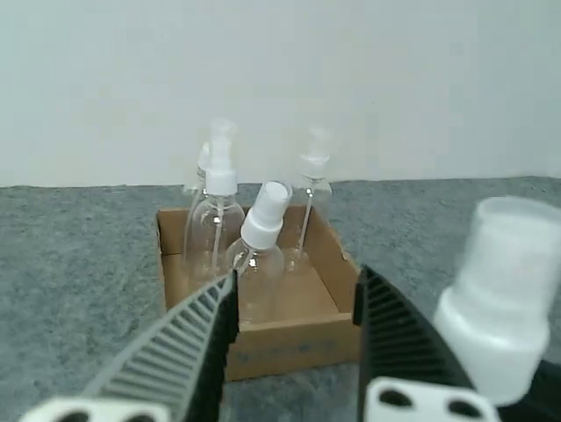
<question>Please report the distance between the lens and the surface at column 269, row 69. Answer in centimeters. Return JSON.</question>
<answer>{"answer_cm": 52.1}</answer>
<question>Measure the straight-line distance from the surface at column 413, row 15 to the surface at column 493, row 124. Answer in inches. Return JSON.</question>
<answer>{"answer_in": 9.6}</answer>
